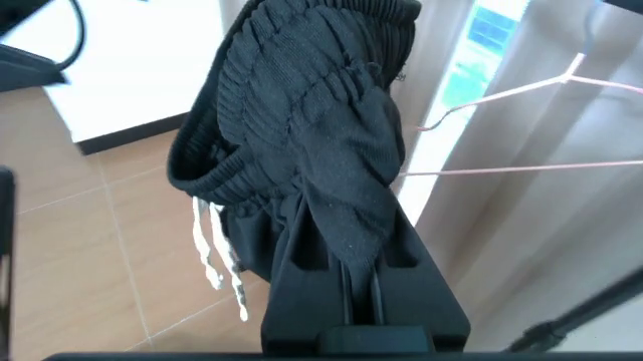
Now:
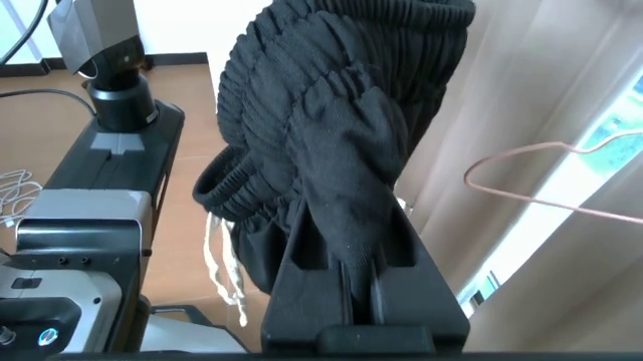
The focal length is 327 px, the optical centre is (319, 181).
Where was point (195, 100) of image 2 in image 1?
[39, 132]
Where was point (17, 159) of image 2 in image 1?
out of view
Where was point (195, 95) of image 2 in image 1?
[37, 126]
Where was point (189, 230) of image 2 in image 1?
[75, 285]
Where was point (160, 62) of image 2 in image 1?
out of view
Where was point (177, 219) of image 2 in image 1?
[55, 278]
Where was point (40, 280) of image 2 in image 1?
out of view
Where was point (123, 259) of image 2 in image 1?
out of view
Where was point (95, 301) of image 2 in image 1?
out of view
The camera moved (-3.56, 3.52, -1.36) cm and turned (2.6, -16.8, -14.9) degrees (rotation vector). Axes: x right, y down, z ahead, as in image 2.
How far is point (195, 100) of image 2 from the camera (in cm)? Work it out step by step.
Match in image 1: (39, 132)
Lens distortion: small
Corrected for the turn = (39, 132) rotated by (-2.6, 16.8, 14.9) degrees = (191, 107)
Shift in y = 107 - 100 = 7 px, too small to triangulate
Depth ≈ 196.2 cm
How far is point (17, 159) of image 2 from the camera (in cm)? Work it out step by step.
Match in image 1: out of view, so can't triangulate
Depth ≈ 166.9 cm
